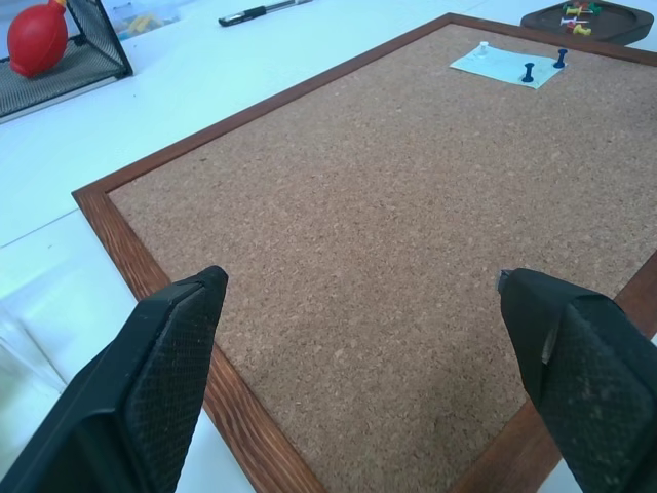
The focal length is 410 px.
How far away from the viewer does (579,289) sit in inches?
3.03

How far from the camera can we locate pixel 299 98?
0.33 meters

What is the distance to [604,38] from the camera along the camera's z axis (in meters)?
0.34

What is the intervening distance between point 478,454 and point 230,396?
0.297 feet

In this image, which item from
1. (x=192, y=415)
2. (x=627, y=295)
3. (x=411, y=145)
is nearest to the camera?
(x=192, y=415)

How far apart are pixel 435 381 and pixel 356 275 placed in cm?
6.3

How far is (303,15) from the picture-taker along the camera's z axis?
1.676 ft

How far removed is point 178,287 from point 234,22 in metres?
0.54

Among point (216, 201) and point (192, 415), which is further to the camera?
point (216, 201)

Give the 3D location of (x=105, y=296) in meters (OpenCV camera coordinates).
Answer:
(-0.120, 0.026, 0.217)

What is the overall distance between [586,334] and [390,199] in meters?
0.17

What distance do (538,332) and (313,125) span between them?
24.4cm

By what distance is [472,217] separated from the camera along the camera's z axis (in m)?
0.21

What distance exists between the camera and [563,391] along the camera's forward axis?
0.241 feet

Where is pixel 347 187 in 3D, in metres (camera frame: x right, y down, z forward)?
(0.011, -0.036, 0.240)

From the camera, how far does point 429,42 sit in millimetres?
375

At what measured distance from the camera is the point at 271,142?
0.29 metres

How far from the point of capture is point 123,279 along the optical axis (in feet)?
0.73

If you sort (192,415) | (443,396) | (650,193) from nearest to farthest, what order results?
(192,415), (443,396), (650,193)

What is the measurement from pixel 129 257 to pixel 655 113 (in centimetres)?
33.0

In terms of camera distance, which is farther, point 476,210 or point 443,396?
point 476,210

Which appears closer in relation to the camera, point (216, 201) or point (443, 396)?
point (443, 396)

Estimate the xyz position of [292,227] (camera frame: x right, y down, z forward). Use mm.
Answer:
(-20, -12, 223)
